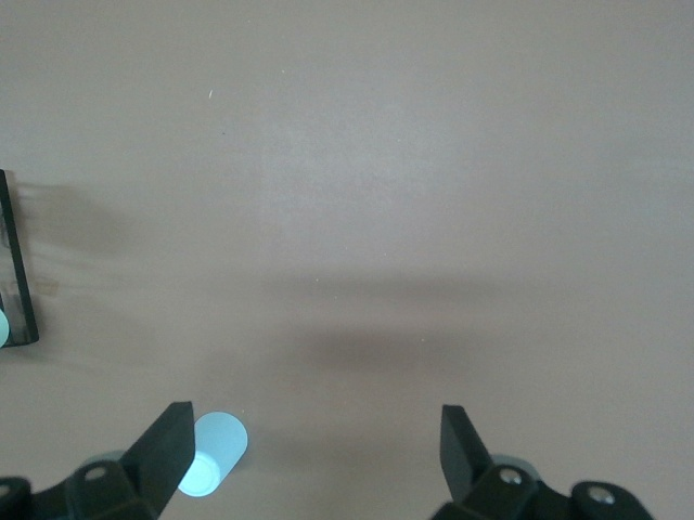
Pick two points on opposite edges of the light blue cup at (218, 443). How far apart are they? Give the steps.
True size ~ 10.0 cm
Opposite edges: (205, 495), (226, 413)
Size in pixels = sqrt((226 - 205)**2 + (495 - 413)**2) = 85 px
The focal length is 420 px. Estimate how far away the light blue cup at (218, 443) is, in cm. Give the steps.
Depth = focal length * true size / size in pixels = 420 * 10.0 / 85 = 49.4 cm
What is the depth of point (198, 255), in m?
0.531
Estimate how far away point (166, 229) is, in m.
0.528
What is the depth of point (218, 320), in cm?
54.0
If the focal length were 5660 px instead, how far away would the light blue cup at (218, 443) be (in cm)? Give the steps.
Depth = focal length * true size / size in pixels = 5660 * 10.0 / 85 = 665.9 cm
